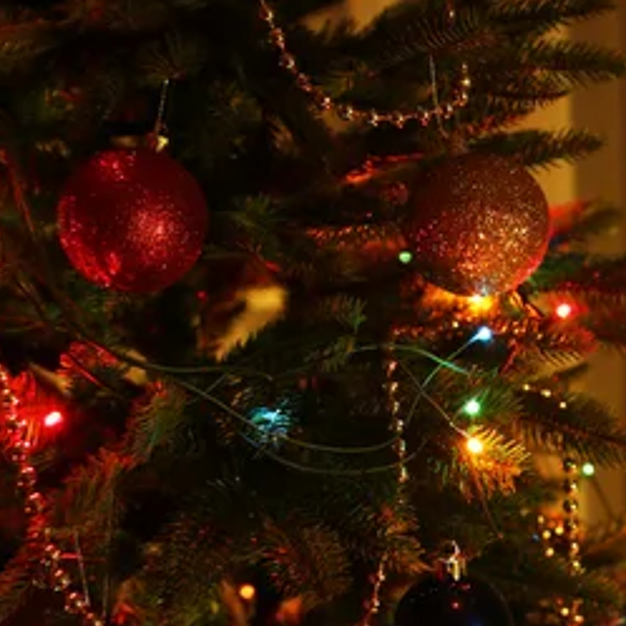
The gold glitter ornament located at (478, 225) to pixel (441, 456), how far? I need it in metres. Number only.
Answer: 0.127
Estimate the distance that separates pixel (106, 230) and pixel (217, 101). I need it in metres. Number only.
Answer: 0.110
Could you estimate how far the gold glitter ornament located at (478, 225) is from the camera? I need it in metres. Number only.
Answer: 1.032
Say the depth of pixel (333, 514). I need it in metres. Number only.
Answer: 1.028
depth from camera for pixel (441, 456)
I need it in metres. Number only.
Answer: 1.058
